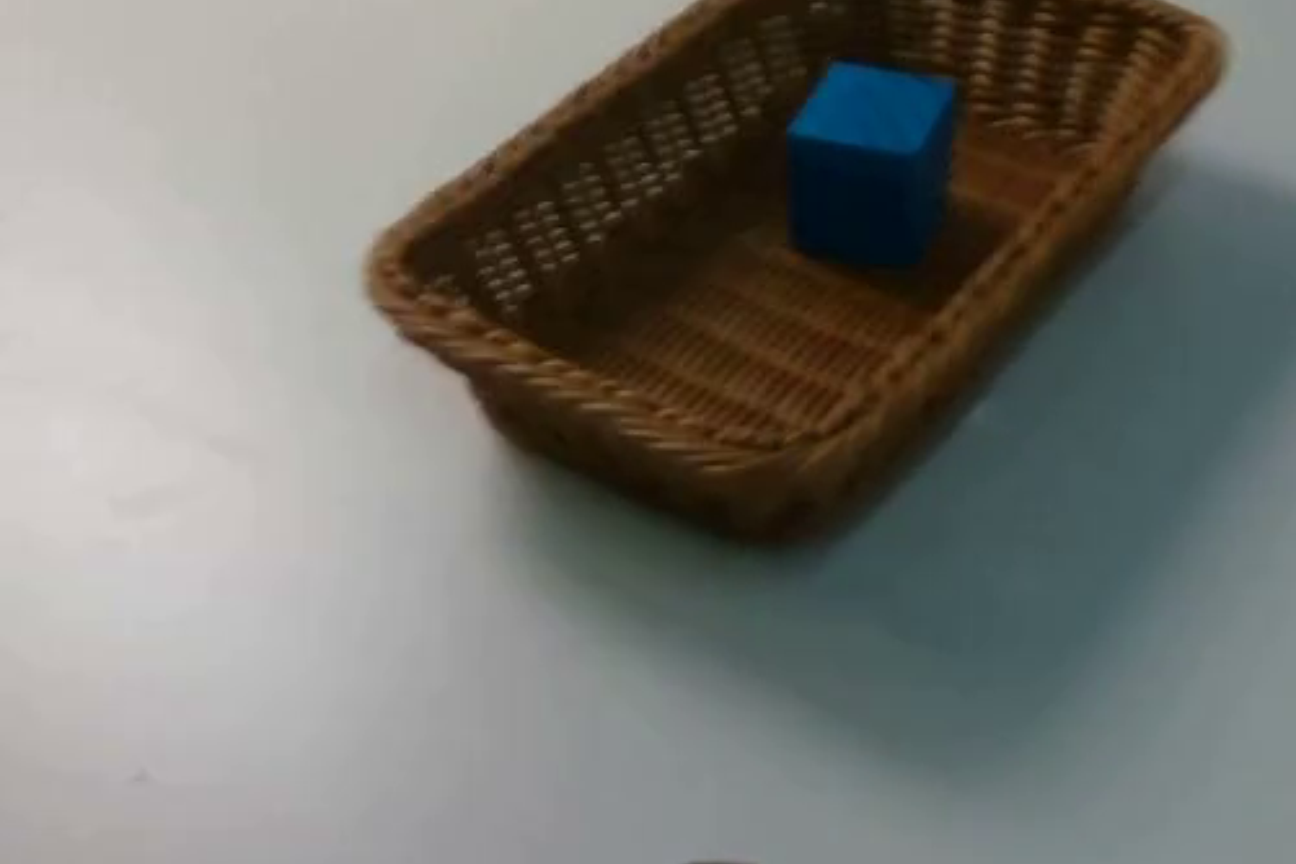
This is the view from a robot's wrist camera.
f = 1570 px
From where the picture was taken, the basket is about 596 millimetres away.
The z-distance from the camera to the blue cube is 568 millimetres.
The blue cube measures 60 millimetres across.
